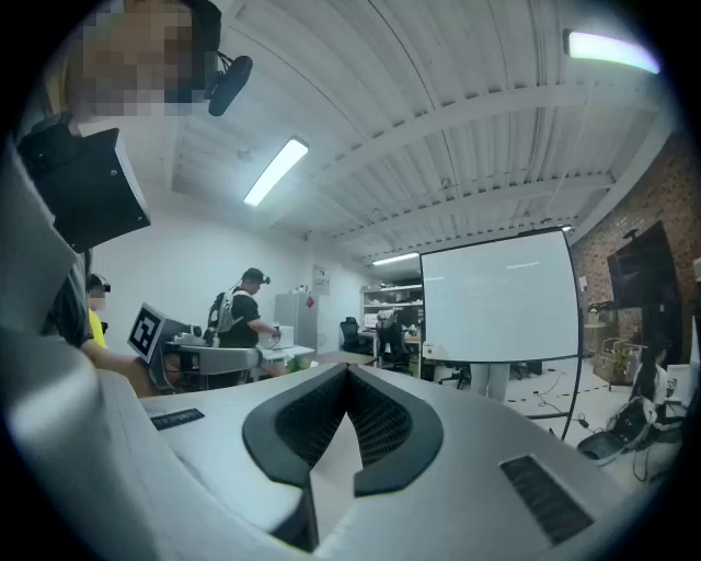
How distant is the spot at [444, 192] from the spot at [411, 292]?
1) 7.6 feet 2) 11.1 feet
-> 2)
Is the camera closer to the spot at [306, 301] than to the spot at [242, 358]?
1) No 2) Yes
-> 1)
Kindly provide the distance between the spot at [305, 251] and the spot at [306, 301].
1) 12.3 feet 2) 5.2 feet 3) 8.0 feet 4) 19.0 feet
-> 2)
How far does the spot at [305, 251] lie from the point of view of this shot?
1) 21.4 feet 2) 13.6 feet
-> 2)
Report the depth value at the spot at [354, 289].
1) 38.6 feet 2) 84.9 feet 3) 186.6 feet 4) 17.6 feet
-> 4)
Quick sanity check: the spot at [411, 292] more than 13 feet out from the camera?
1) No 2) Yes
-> 2)
